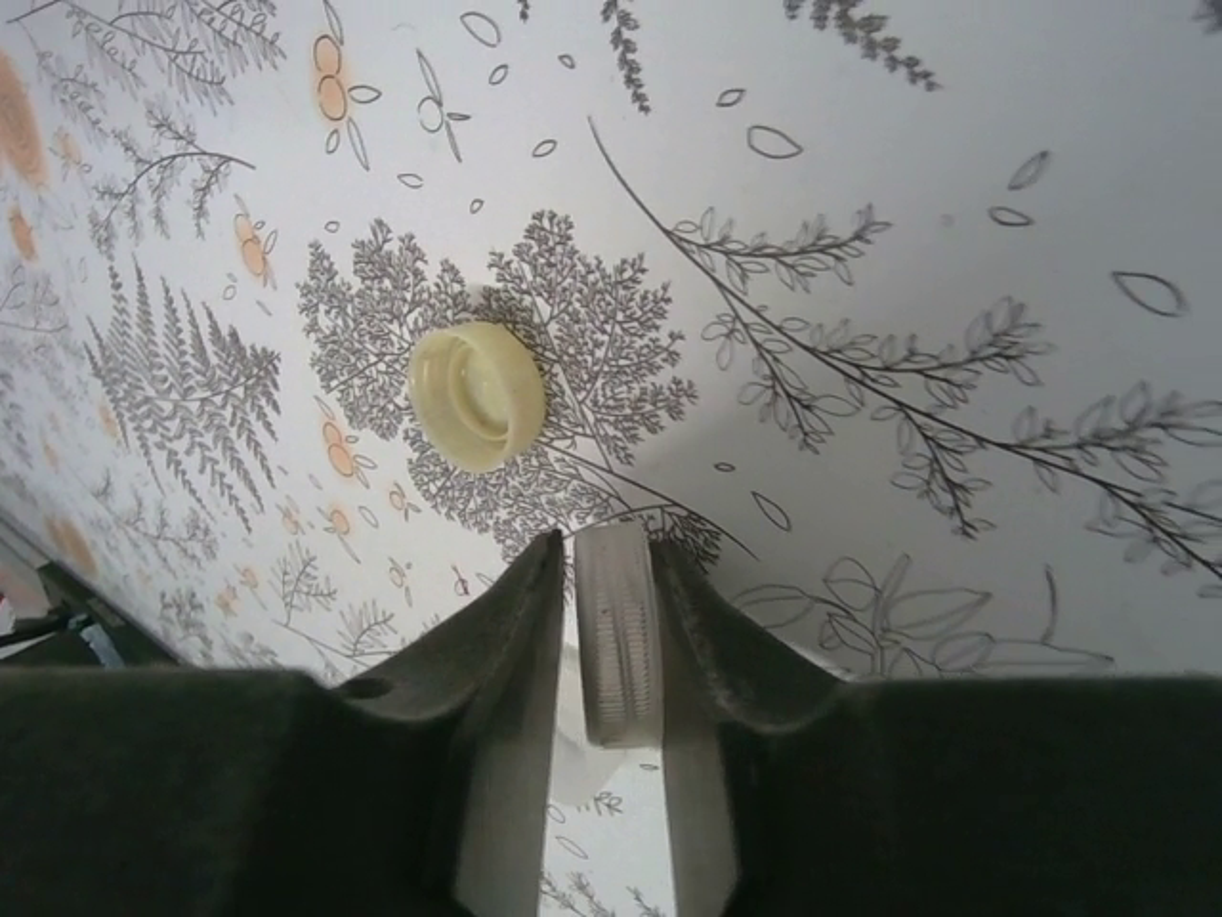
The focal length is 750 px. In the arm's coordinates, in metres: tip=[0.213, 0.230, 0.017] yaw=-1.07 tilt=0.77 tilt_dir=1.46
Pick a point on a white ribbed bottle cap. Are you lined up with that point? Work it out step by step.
White ribbed bottle cap: pixel (617, 650)
Going straight down, the gripper lands at: (605, 552)
Offset right in the picture ≈ 0.015 m
Offset up in the picture ≈ -0.006 m
Picture right, in the arm's axes = (cos(yaw), sin(yaw)) = (cos(-1.07), sin(-1.07)) = (0.480, -0.877)
Picture up, in the arm's axes = (-sin(yaw), cos(yaw)) = (0.877, 0.480)
Move = offset right * picture right + offset up * picture up = 0.015 * (0.480, -0.877) + (-0.006) * (0.877, 0.480) = (0.002, -0.016) m
Goal = tip + move = (0.213, 0.230) + (0.002, -0.016) = (0.215, 0.214) m
Distance to move = sqrt(0.002^2 + (-0.016)^2) = 0.016 m
Lined up (within 0.02 m)? 0.016 < 0.02, so yes
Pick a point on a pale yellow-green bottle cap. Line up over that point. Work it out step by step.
Pale yellow-green bottle cap: pixel (474, 394)
Going straight down, the gripper lands at: (605, 552)
Offset right in the picture ≈ -0.042 m
Offset up in the picture ≈ 0.022 m
Picture right, in the arm's axes = (cos(yaw), sin(yaw)) = (cos(-1.07), sin(-1.07)) = (0.480, -0.877)
Picture up, in the arm's axes = (-sin(yaw), cos(yaw)) = (0.877, 0.480)
Move = offset right * picture right + offset up * picture up = -0.042 * (0.480, -0.877) + 0.022 * (0.877, 0.480) = (-0.001, 0.047) m
Goal = tip + move = (0.213, 0.230) + (-0.001, 0.047) = (0.212, 0.277) m
Distance to move = sqrt((-0.001)^2 + 0.047^2) = 0.047 m
Already lined up (within 0.02 m)? 0.047 >= 0.02, so no
